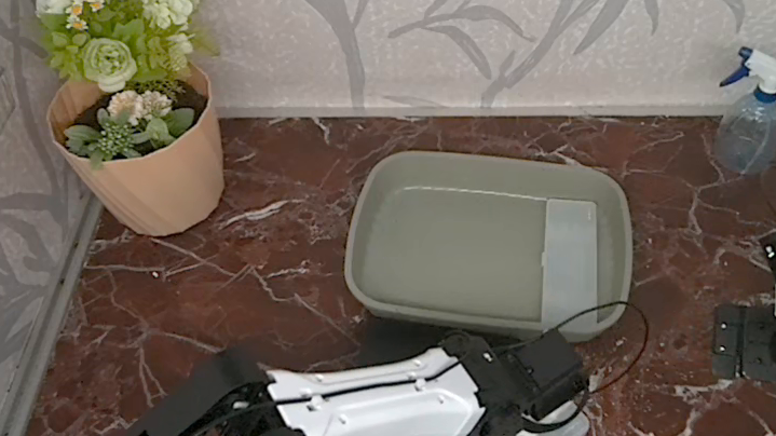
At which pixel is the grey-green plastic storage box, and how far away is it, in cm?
(452, 240), 111.4 cm
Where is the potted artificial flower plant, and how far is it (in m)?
(141, 124), 0.958 m
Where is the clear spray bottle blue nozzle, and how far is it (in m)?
(750, 134), 1.167 m
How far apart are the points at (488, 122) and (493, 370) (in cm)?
63.4
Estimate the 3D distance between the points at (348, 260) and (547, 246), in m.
0.263
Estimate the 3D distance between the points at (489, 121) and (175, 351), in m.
0.558
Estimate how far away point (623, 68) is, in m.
1.219
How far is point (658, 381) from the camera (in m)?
0.954
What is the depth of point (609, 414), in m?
0.926
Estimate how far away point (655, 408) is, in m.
0.935
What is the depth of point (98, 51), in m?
0.897
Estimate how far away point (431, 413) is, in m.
0.573
